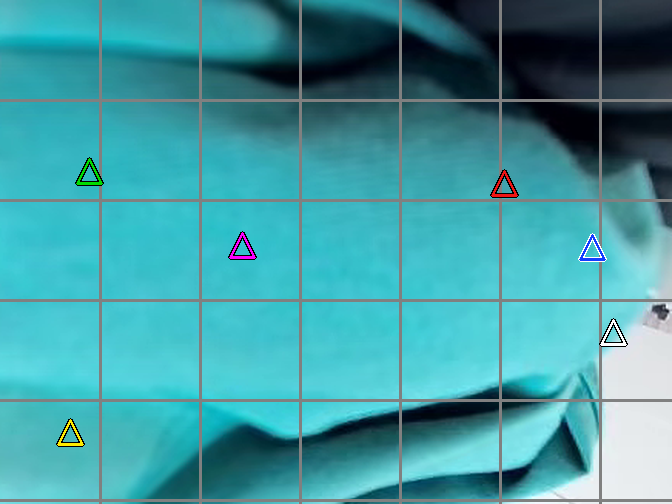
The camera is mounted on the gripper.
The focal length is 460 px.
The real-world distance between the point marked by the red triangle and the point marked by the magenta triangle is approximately 38 mm.
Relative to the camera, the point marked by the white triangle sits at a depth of 68 mm.
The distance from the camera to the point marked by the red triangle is 63 mm.
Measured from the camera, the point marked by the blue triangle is 62 mm away.
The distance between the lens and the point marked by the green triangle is 63 mm.
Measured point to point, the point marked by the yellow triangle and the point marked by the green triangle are 44 mm apart.
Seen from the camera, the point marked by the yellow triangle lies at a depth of 81 mm.
